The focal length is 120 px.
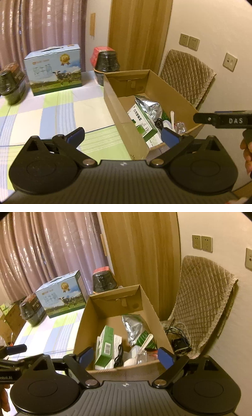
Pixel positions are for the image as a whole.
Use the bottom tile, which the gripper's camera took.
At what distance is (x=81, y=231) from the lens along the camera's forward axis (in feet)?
3.249

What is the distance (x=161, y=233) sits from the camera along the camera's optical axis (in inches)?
21.96

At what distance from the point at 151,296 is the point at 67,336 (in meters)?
0.629

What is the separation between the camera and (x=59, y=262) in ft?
3.780

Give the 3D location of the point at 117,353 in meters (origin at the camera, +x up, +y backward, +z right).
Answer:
(-0.082, -0.293, -0.021)

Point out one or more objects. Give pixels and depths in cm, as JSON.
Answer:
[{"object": "cardboard box", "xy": [81, 325], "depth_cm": 32.5}]

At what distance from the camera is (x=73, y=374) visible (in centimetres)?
6.4

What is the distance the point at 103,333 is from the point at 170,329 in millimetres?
593

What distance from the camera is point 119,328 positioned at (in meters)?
0.452

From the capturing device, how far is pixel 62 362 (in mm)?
75

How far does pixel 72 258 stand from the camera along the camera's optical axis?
3.853 ft

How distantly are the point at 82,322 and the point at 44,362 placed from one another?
27.2cm

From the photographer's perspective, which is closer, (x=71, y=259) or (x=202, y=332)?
(x=202, y=332)

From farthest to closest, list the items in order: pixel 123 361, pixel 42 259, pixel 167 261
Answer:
1. pixel 42 259
2. pixel 167 261
3. pixel 123 361

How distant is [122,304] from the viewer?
0.471 metres

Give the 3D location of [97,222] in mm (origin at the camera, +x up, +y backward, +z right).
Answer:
(1135, -961, -323)

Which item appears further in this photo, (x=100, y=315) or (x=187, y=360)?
(x=100, y=315)

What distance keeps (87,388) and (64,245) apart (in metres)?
1.563
